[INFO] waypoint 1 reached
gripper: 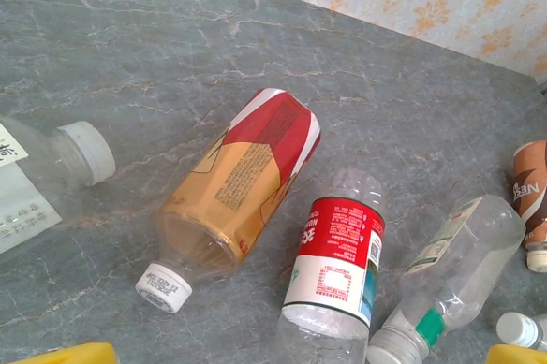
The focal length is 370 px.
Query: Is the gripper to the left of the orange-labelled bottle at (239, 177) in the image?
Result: No
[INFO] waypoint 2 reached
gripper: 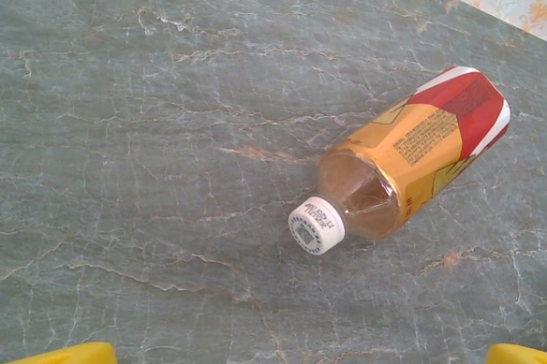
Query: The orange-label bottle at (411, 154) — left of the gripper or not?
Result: No
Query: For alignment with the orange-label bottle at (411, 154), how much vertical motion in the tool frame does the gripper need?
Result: 1.6cm up
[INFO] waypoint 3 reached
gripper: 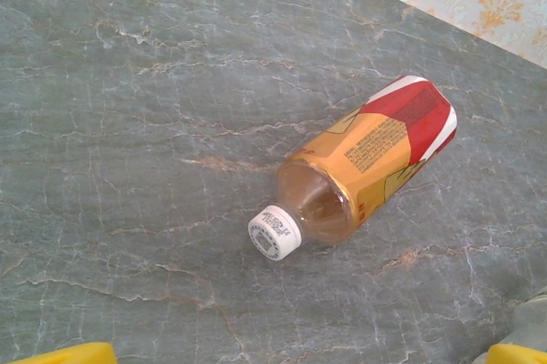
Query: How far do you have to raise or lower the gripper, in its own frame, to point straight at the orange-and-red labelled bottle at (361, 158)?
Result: 1.0cm up
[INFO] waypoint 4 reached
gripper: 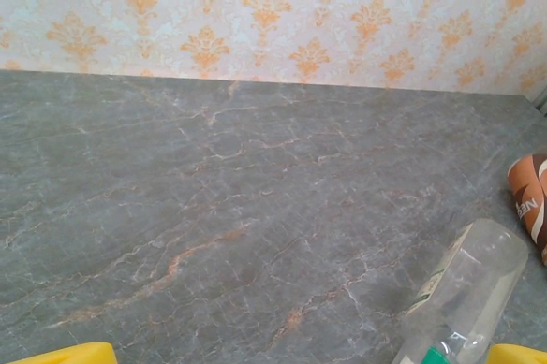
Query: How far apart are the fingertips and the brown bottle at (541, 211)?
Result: 43.7cm
